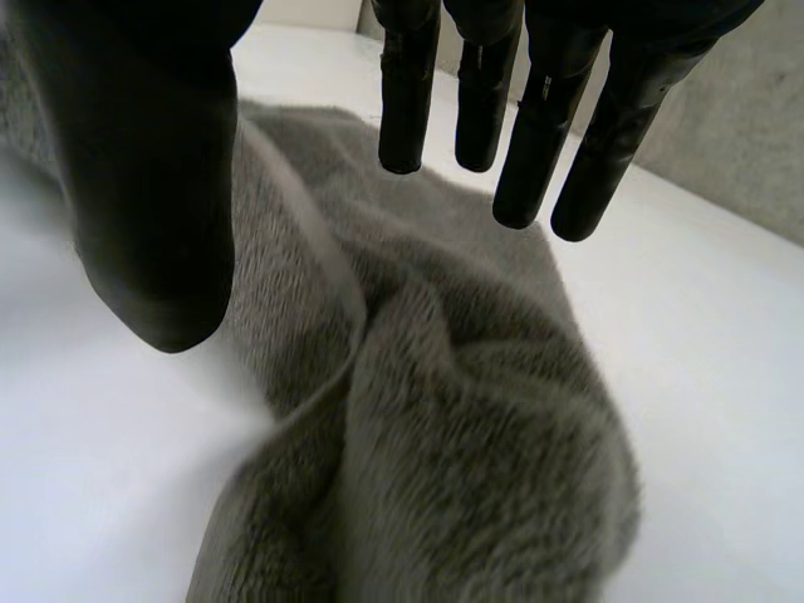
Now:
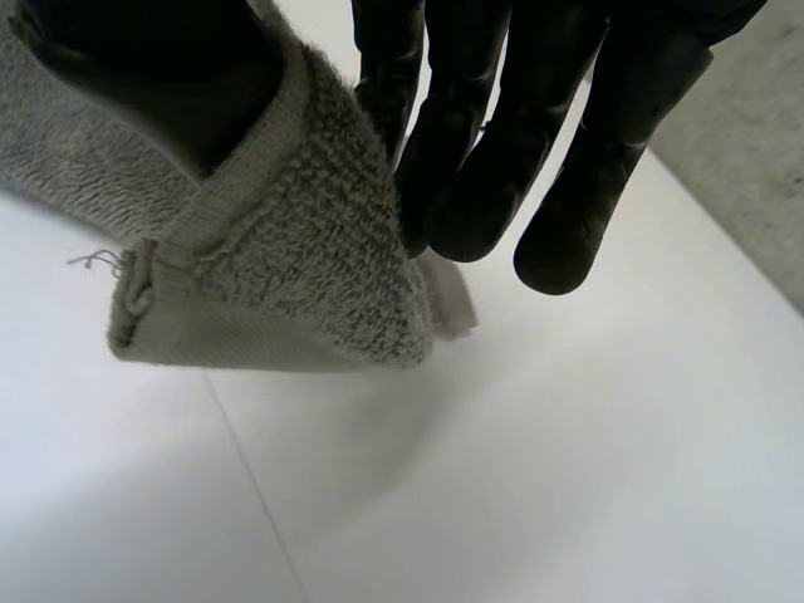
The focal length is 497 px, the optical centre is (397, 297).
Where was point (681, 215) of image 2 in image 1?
[752, 236]
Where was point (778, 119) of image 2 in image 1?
[800, 141]
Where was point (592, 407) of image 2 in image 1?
out of view
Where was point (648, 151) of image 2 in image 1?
[691, 195]
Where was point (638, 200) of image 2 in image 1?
[718, 232]
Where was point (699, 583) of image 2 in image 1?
out of view
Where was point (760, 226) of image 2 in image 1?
out of view
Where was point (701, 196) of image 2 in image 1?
[755, 218]
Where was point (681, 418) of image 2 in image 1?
out of view
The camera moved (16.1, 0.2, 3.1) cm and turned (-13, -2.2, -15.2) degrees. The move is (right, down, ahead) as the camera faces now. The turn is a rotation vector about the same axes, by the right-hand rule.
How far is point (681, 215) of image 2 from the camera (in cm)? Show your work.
In image 1: (752, 236)
Lens distortion: small
Without the rotation = (752, 236) rotated by (13, 2.2, 15.2) degrees = (813, 221)
Shift in x = 813 − 681 = 132 px
Pixels from centre = 813 − 397 = 416 px
Depth = (focal length × move right − pixels from centre × move ahead) / shift = (497 × 16.1 − 416 × 3.1) / 132 = (8001.7 − 1289.6) / 132 = 6712.1 / 132 = 50.8 cm
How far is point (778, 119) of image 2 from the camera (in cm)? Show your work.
In image 1: (800, 141)
Lens distortion: small
Without the rotation = (800, 141) rotated by (13, 2.2, 15.2) degrees = (913, 132)
Shift in x = 913 − 778 = 135 px
Pixels from centre = 913 − 397 = 516 px
Depth = (focal length × move right − pixels from centre × move ahead) / shift = (497 × 16.1 − 516 × 3.1) / 135 = (8001.7 − 1599.6) / 135 = 6402.1 / 135 = 47.4 cm
